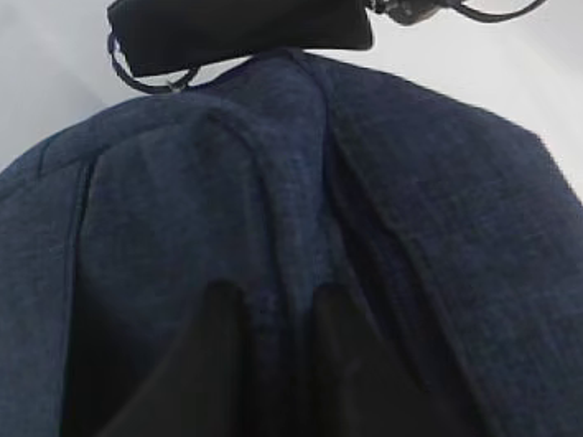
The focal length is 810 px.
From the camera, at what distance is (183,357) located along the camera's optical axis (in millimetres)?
97

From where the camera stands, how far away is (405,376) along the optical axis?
94 millimetres

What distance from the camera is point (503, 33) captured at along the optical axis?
0.444 meters

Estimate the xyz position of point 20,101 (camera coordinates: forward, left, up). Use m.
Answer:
(0.333, 0.113, 0.049)

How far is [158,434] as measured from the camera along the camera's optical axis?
0.082 m

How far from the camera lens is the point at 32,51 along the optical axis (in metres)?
0.341

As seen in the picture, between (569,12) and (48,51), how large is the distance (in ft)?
0.977

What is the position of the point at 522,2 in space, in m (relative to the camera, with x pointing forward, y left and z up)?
(0.457, -0.132, 0.123)

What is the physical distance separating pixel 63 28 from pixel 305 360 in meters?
0.279

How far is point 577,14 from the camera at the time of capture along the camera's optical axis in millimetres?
470

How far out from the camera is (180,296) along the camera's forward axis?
0.124m

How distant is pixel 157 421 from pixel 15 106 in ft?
0.903

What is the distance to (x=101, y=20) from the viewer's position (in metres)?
0.358

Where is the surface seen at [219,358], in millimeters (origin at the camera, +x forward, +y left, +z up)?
(97, 8, -16)

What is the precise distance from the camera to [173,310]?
0.124 meters
